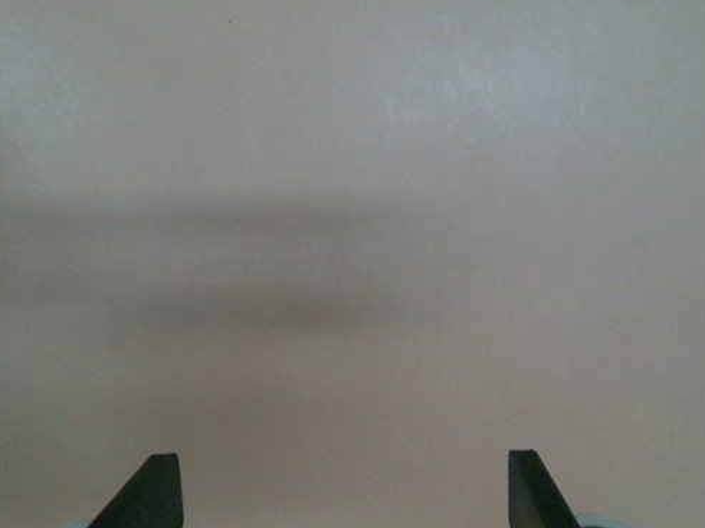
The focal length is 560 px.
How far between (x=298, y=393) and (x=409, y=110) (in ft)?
1.039

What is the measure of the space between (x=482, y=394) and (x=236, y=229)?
0.310 meters

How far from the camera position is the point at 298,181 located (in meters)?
0.554

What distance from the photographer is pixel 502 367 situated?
22.93 inches

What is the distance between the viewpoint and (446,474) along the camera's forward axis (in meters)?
0.610

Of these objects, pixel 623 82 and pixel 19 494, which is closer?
pixel 623 82

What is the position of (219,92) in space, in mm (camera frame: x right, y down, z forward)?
(-128, -165, 540)

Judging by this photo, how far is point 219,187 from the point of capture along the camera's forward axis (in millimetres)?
562

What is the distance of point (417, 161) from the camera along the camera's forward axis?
54.2 cm

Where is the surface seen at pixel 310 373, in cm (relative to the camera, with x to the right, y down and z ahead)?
(-4.5, 11.6, 59.8)

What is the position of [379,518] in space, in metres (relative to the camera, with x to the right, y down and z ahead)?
(0.030, 0.287, 0.628)

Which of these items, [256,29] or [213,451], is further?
[213,451]

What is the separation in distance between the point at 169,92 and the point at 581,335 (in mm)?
481

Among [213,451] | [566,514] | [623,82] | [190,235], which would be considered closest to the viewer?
[566,514]

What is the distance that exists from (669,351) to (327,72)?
1.481 feet

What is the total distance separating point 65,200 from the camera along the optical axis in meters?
0.577

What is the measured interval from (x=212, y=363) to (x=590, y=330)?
15.75 inches

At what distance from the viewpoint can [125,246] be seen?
0.584 m

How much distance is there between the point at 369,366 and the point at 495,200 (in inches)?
8.52

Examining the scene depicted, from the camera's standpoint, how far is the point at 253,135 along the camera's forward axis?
0.547 m

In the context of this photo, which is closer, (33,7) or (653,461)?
(33,7)

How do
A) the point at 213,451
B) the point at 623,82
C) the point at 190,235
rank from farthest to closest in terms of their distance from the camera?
the point at 213,451, the point at 190,235, the point at 623,82

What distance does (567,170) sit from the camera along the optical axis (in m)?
0.531
